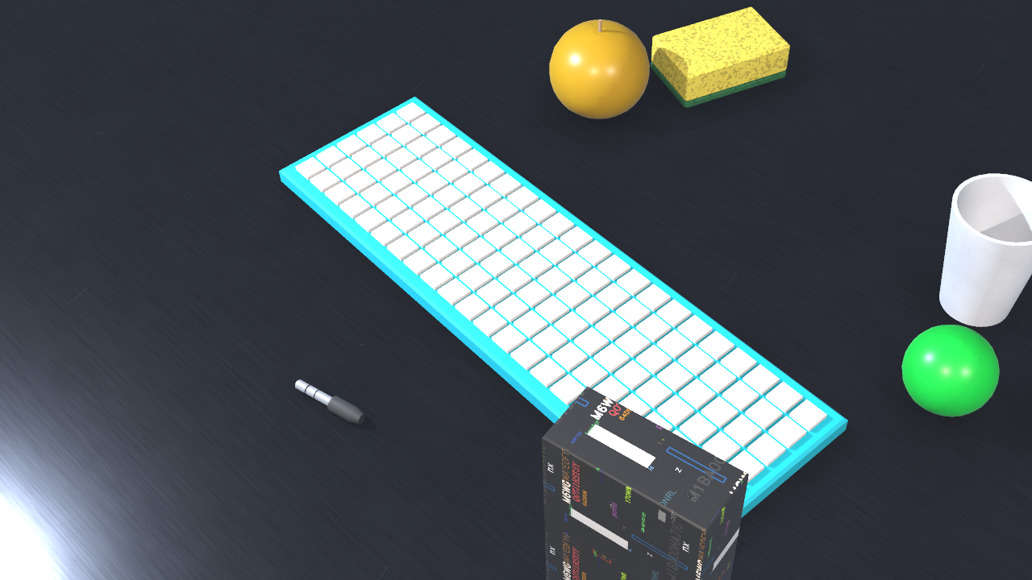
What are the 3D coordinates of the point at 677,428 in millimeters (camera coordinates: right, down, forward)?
(99, 85, 773)

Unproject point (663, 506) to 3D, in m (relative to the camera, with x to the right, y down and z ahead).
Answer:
(0.062, 0.091, 0.533)

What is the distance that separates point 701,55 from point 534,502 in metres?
0.415

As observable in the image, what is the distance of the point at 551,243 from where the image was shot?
880mm

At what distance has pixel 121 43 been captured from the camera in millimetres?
1087

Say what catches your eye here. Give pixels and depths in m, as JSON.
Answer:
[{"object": "plug", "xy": [333, 403], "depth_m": 0.800}, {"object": "ball", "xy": [950, 370], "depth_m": 0.751}]

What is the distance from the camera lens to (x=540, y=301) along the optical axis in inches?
33.33

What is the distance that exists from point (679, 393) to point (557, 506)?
21.7 centimetres

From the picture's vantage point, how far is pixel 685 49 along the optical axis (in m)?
1.001

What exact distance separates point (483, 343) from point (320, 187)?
195 millimetres

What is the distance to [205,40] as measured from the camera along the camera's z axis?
1086 mm

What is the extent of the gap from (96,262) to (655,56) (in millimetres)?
462

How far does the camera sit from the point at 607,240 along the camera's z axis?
0.887m

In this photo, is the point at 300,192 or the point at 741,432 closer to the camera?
the point at 741,432

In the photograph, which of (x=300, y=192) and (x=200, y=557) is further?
(x=300, y=192)

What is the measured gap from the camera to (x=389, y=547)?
739 mm

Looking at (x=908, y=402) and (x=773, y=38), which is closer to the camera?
(x=908, y=402)

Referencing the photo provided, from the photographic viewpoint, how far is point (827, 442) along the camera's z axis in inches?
30.41
